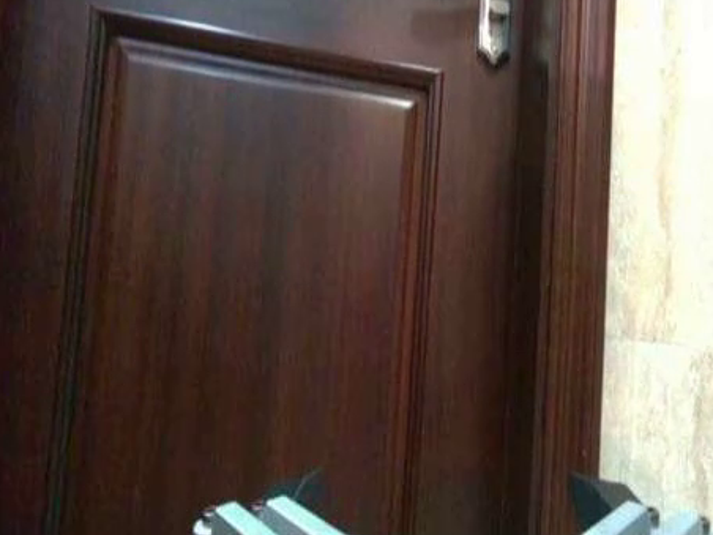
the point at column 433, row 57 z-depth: 70.8 centimetres.
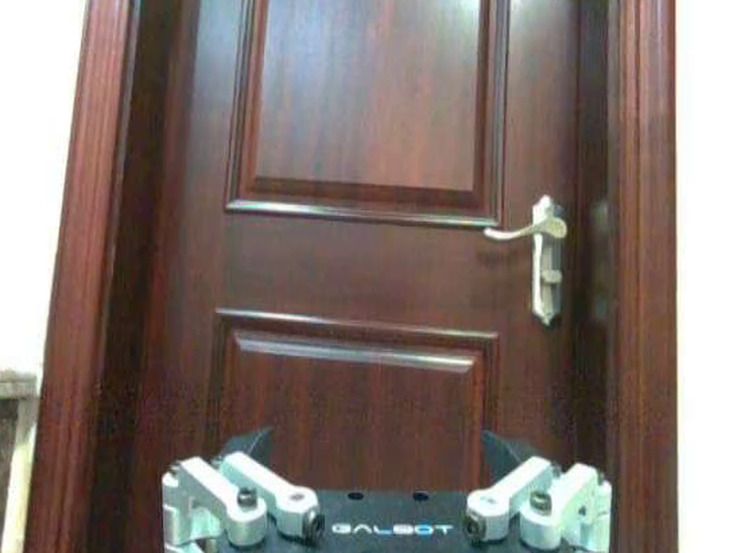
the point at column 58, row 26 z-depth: 65.9 centimetres.
